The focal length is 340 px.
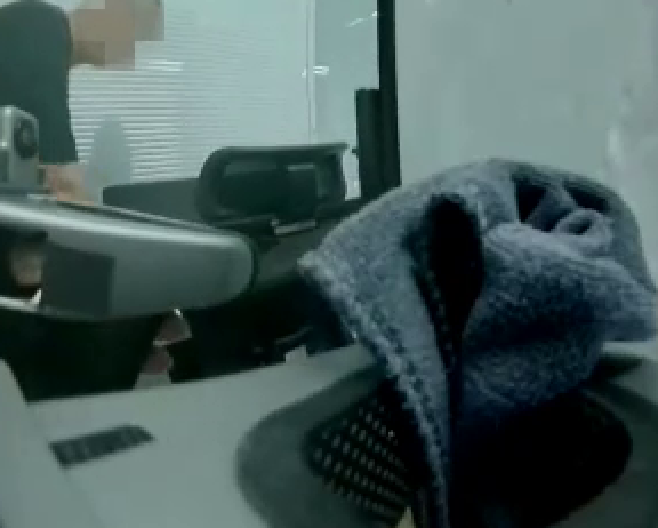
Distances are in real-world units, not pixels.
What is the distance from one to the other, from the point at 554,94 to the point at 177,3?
61.26 inches

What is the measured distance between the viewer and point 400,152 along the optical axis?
0.870ft

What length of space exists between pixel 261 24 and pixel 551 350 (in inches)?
67.04

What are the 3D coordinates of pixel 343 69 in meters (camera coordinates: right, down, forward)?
(0.020, -0.970, 1.616)

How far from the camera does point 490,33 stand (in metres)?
0.17

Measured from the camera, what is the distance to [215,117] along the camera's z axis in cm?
139.7

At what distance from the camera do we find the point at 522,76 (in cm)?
16.3

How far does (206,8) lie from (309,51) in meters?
0.51

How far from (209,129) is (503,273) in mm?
1530

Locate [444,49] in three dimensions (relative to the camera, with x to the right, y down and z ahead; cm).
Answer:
(7.4, -15.2, 20.5)

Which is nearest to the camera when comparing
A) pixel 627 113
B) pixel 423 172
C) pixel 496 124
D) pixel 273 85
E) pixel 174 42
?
pixel 627 113

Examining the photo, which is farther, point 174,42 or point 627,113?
point 174,42

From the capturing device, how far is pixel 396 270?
0.07 meters

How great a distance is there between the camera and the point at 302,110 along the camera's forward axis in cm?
157.7

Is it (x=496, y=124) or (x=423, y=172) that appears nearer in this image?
(x=496, y=124)

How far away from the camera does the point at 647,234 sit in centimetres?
12.8

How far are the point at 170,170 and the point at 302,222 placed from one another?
860 millimetres

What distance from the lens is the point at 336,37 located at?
1.54 m

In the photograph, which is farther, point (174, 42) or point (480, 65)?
point (174, 42)

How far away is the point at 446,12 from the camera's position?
0.634ft

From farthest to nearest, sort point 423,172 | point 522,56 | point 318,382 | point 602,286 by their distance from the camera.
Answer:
point 423,172 > point 522,56 > point 318,382 > point 602,286

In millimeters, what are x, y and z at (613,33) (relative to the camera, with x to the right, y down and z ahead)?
(142, -117, 109)

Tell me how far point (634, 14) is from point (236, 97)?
1.54 m
